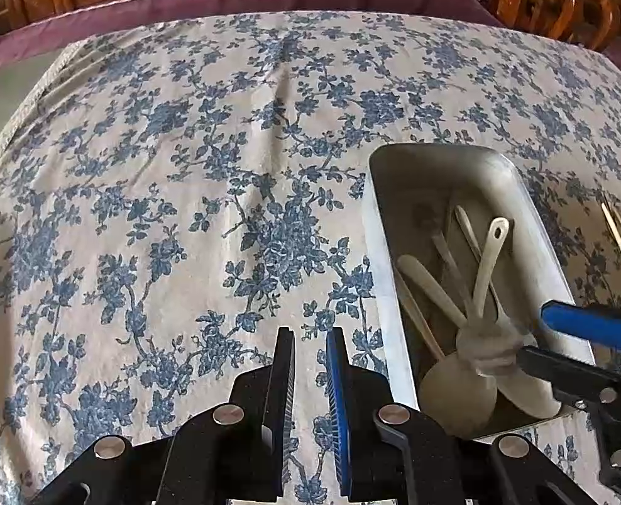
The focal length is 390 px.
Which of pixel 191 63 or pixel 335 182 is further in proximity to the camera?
pixel 191 63

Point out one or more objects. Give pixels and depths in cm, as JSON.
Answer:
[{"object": "blurred pale spoon", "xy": [490, 344], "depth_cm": 22.5}, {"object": "metal tray", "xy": [378, 218], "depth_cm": 23.6}]

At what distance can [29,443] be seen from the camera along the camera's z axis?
0.633 ft

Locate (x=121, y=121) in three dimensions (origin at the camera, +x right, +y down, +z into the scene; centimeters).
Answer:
(-21.0, -14.5, 37.6)

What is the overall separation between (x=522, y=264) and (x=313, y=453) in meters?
0.202

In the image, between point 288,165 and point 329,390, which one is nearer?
point 329,390

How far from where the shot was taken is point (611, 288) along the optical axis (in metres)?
0.269

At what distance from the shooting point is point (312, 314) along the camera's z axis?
259 mm

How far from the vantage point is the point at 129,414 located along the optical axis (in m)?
0.215

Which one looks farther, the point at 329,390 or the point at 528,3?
the point at 528,3

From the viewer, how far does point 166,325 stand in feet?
0.825

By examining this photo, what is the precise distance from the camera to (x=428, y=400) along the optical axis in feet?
0.686

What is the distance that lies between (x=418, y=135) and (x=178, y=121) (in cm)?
24.8

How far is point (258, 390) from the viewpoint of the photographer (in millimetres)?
94

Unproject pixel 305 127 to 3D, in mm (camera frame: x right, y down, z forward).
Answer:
(-5, -121, 365)

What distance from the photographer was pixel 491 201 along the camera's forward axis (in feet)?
0.989

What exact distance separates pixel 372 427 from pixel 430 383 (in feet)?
0.500
